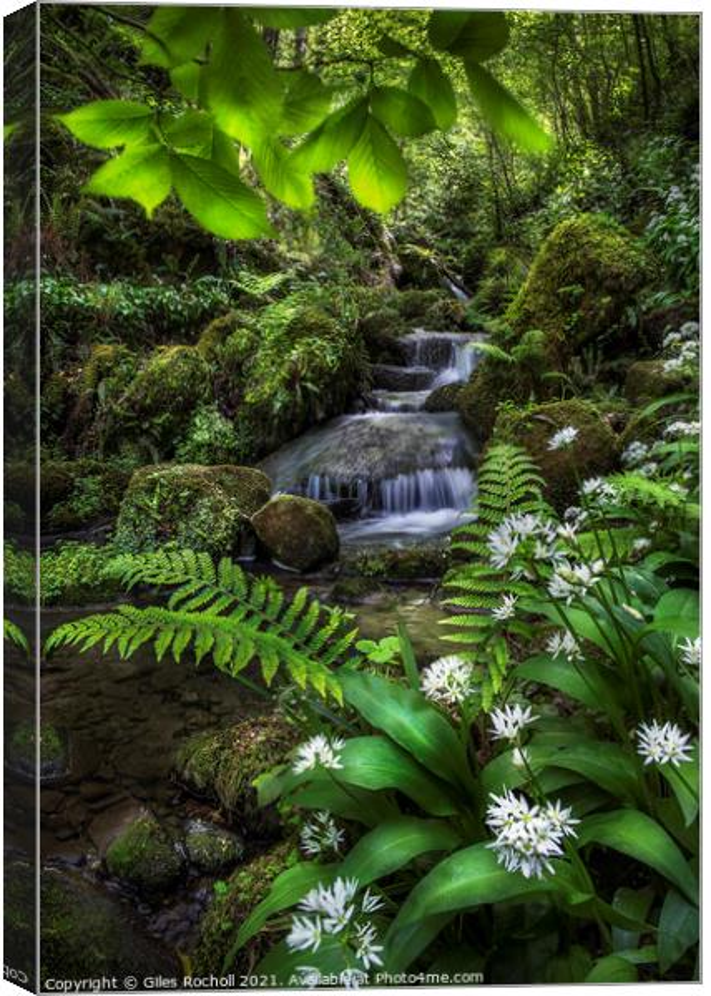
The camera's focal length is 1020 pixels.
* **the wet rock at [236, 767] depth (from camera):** 1.82 metres
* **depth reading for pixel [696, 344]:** 1.84 metres
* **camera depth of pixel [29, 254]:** 1.71 metres
